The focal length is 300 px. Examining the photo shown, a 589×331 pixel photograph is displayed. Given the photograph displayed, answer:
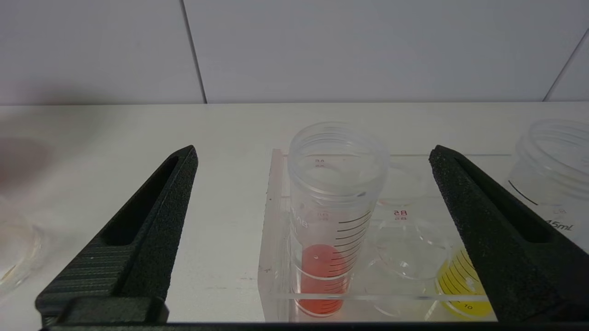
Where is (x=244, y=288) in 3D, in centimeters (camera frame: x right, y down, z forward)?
(-3.0, 8.0, 18.9)

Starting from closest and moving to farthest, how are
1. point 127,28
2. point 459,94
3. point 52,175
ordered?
point 52,175 < point 127,28 < point 459,94

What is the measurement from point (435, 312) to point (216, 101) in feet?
0.99

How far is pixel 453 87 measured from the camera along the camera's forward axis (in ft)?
1.11

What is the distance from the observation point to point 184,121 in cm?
33.2

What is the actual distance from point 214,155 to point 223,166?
19 mm

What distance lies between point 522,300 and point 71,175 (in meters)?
0.33

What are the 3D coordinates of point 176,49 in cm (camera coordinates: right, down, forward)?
(-12.3, -12.2, 31.7)

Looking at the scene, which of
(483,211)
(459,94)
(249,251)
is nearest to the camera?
(483,211)

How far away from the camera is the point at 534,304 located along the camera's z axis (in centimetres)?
6.3

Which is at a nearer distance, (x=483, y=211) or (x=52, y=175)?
(x=483, y=211)

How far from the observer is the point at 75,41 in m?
0.31

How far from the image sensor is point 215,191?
9.92 inches

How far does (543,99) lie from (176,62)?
42.5 cm

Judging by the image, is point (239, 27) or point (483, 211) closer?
point (483, 211)

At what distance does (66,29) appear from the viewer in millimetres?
302

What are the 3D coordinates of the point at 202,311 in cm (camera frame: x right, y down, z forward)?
(-5.4, 9.0, 17.9)

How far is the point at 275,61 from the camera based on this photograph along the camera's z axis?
323 millimetres

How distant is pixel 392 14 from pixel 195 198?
25.3 cm

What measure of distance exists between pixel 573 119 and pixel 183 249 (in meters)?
0.41

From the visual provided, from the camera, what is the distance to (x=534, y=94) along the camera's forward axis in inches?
13.44

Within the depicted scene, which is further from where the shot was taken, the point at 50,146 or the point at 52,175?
the point at 50,146

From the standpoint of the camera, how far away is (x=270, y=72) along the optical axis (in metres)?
0.33
